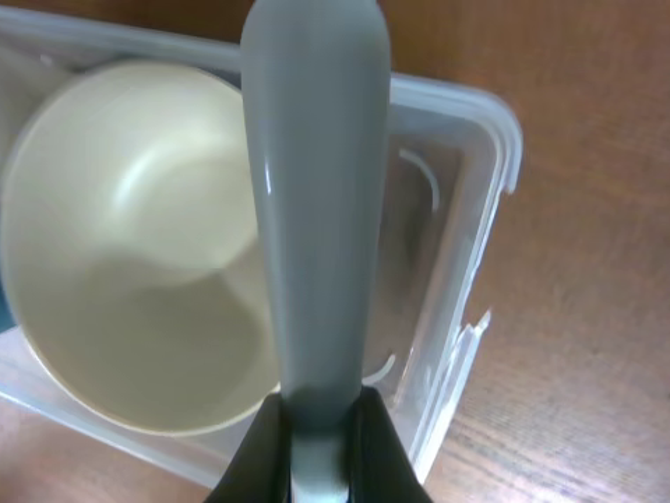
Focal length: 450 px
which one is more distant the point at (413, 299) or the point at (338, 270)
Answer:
The point at (413, 299)
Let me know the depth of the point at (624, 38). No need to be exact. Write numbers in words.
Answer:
Twenty-three centimetres
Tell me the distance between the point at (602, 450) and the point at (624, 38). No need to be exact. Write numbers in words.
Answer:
Twenty-two centimetres
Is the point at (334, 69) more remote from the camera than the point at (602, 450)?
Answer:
No
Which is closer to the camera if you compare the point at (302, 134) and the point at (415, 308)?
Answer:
The point at (302, 134)
